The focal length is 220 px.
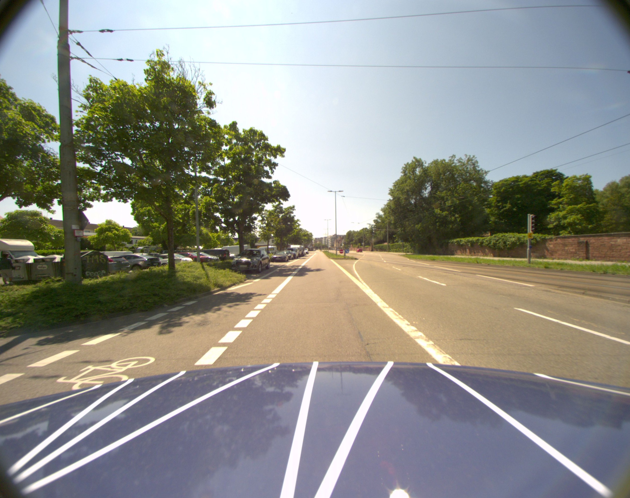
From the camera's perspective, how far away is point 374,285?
9.41 m

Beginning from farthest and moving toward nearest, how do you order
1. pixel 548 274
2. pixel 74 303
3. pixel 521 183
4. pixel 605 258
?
pixel 521 183, pixel 605 258, pixel 548 274, pixel 74 303

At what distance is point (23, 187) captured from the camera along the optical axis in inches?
403

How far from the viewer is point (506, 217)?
201 feet

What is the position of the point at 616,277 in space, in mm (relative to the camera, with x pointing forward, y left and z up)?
(10151, -13755, -1200)

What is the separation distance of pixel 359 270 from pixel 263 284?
7.00 meters

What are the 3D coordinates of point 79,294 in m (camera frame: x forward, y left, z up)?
(6.00, 6.43, -1.16)

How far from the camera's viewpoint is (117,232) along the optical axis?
110 ft

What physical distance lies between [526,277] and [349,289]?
9084 mm

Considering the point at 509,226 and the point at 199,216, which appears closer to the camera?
the point at 199,216

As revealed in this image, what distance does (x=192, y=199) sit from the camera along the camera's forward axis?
53.9 feet

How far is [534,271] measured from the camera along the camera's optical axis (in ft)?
41.9

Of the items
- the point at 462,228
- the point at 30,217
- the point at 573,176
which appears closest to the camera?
the point at 30,217

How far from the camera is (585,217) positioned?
5688 centimetres

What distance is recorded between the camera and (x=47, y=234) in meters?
24.8

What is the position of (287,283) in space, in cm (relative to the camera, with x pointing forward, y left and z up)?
(1105, 144, -160)

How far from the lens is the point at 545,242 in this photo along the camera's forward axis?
19937 mm

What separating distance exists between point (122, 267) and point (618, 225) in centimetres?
8154

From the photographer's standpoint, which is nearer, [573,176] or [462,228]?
[462,228]

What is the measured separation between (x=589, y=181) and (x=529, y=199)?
10157 mm

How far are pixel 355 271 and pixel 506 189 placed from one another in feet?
228

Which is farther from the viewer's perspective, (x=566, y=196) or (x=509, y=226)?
(x=509, y=226)

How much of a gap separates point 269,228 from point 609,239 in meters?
31.3
